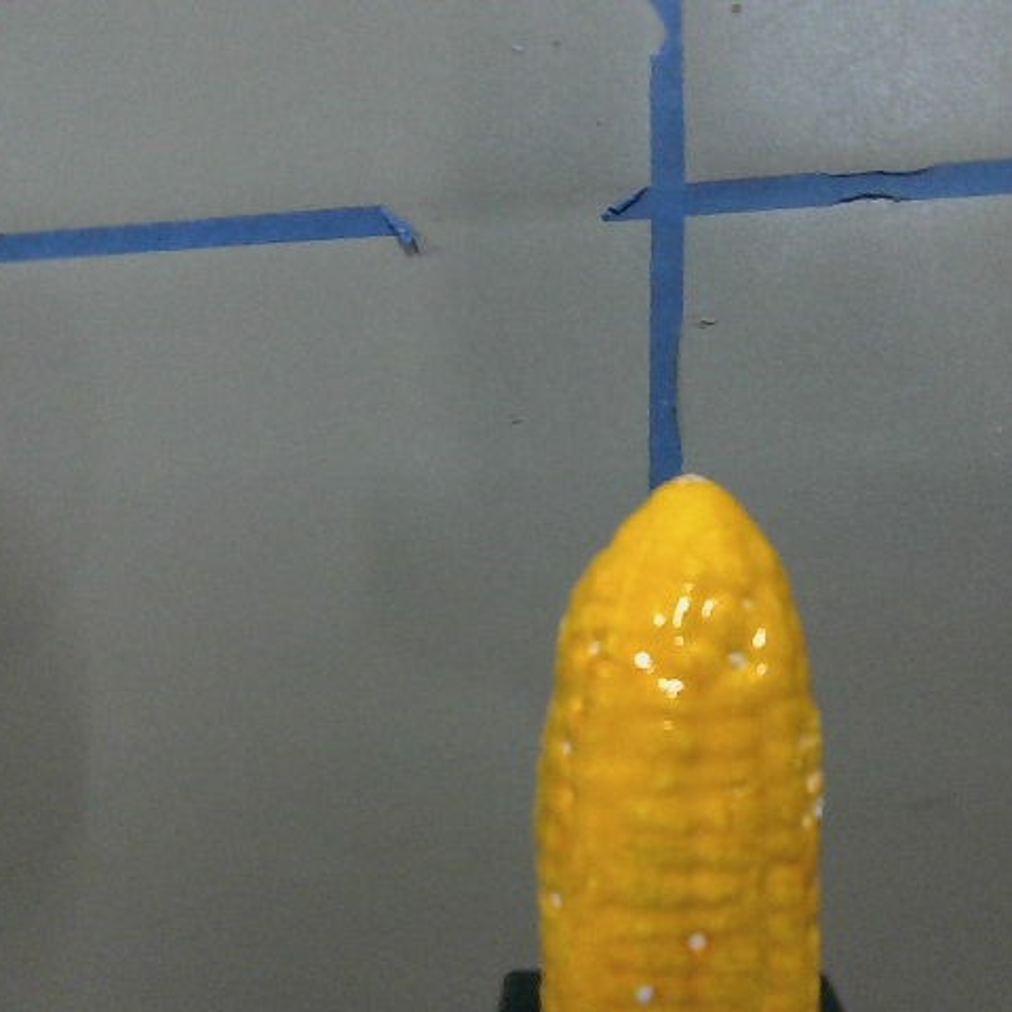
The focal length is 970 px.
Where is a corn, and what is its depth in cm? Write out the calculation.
Location: (679, 770)
Opposite edges: (542, 744), (821, 744)
Apparent span = 821 - 542 = 279 px
Actual span ≈ 3.8 cm
Distance = focal length * actual span / apparent span = 970 * 3.8 / 279 = 13.2 cm
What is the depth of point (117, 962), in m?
0.307
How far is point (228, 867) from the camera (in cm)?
30.3
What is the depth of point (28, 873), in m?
0.315
